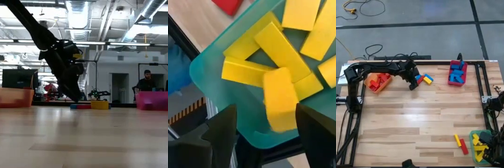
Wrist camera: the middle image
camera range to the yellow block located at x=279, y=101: 14 cm
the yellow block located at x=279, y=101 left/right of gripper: right
